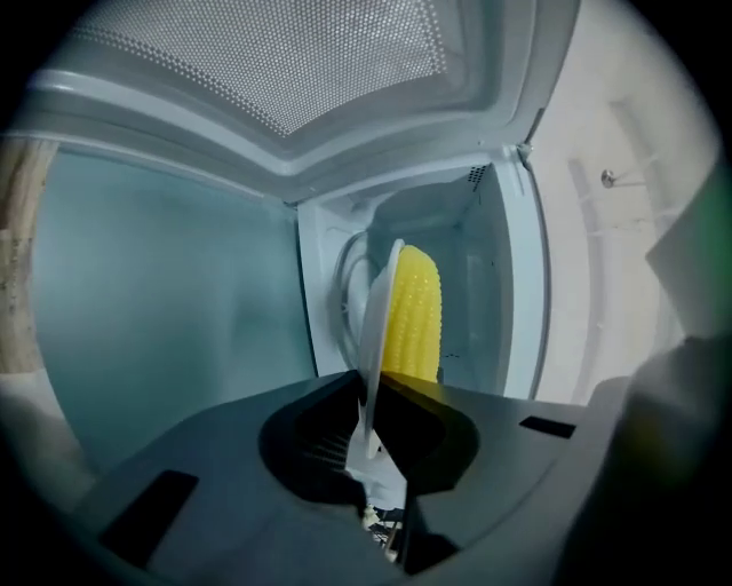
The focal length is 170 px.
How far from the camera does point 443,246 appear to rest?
0.331 metres

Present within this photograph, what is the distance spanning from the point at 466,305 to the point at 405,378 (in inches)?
11.65

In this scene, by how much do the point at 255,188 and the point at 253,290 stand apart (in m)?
0.099

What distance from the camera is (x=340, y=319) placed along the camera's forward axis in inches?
7.71

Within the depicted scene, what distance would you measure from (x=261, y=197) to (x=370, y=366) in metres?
0.181

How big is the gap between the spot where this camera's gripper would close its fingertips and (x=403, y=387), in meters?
0.035

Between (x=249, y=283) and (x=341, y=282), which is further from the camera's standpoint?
(x=341, y=282)

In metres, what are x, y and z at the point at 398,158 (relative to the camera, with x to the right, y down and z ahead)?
(0.028, -0.112, 0.123)

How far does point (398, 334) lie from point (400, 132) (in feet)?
0.458

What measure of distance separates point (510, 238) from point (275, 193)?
227mm

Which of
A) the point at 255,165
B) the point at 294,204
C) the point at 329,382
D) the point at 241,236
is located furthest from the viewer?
the point at 294,204

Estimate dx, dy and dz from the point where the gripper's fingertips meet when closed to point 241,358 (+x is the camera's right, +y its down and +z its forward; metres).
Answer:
(-0.113, 0.003, 0.013)

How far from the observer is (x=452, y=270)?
1.073 feet

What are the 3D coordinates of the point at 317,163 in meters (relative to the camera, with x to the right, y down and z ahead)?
(-0.040, -0.109, 0.124)

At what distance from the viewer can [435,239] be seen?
0.334 metres

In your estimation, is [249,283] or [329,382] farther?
[249,283]

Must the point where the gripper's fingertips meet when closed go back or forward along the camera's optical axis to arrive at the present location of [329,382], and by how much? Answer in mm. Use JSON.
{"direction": "back", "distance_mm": 25}

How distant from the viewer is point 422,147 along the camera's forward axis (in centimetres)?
10.8

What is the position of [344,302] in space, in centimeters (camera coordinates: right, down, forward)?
(-2.4, 1.3, 20.3)

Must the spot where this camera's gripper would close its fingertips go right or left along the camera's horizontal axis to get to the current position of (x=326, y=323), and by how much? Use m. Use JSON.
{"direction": "left", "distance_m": 0.052}

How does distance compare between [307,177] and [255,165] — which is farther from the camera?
[307,177]

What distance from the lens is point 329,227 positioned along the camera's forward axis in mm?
192

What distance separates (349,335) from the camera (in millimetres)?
205

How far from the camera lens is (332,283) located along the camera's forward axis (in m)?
0.191

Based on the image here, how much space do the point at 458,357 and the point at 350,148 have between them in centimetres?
37.8

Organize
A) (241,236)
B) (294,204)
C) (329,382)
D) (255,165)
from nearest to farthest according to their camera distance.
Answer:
1. (329,382)
2. (255,165)
3. (241,236)
4. (294,204)

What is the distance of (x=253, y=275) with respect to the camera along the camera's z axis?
141mm
